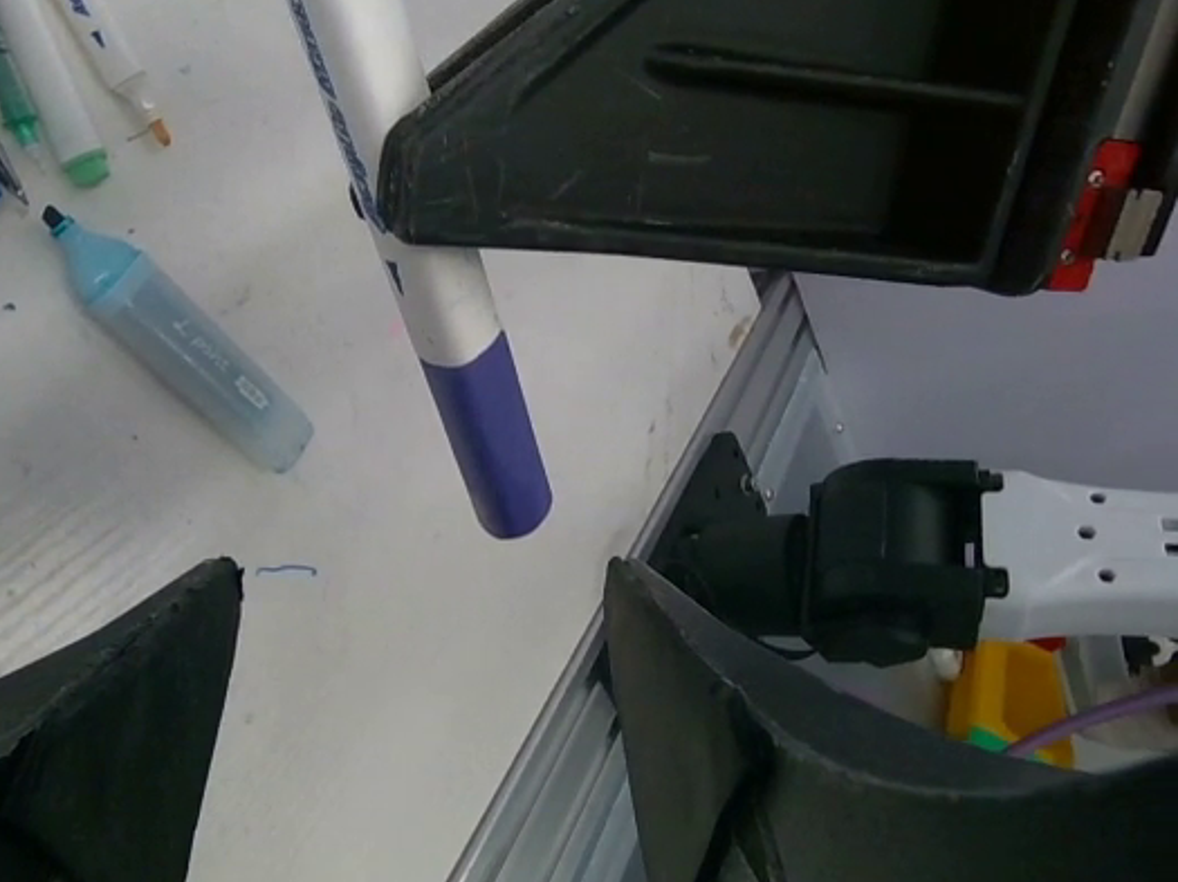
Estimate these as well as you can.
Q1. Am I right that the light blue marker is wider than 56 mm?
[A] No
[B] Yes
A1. A

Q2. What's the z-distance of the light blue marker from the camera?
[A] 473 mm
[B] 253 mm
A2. B

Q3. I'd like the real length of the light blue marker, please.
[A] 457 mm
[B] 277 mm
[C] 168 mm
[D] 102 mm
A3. D

